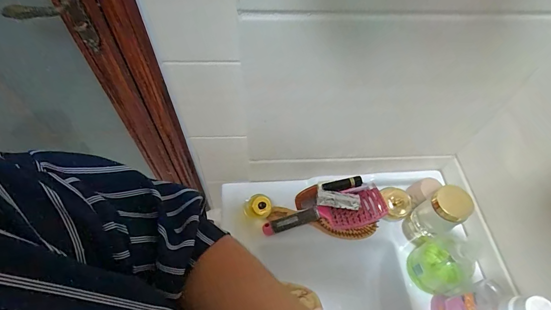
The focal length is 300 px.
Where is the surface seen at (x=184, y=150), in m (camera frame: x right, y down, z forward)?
(-0.274, -0.014, 0.916)

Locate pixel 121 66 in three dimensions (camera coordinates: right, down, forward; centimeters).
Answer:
(-34.3, -19.6, 67.4)

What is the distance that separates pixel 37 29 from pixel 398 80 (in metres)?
0.635

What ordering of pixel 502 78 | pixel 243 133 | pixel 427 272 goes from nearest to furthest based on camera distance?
pixel 502 78 → pixel 427 272 → pixel 243 133

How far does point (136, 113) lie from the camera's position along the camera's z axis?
0.812 meters

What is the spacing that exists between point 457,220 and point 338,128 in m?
0.243

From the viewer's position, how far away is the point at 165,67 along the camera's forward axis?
2.402 ft

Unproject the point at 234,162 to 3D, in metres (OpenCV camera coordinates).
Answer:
(-0.148, 0.028, 1.088)

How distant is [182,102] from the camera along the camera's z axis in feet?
2.790

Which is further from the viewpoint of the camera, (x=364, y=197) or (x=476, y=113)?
(x=364, y=197)

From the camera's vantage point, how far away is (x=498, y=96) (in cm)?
46.3

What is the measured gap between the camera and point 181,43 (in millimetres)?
631

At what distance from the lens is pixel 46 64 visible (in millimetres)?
624

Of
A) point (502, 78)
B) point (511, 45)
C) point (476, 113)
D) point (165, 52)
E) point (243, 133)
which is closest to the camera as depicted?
point (511, 45)

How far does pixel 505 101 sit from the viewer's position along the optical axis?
1.538ft

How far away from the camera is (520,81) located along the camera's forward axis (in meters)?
0.435

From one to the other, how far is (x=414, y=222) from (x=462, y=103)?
0.788 feet

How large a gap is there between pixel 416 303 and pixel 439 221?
18.4 centimetres

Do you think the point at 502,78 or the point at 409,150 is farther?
the point at 409,150

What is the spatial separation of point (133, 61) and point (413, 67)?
0.552m

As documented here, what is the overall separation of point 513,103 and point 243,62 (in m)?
0.518

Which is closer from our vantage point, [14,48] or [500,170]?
[500,170]

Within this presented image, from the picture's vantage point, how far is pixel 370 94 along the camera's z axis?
44.4 centimetres
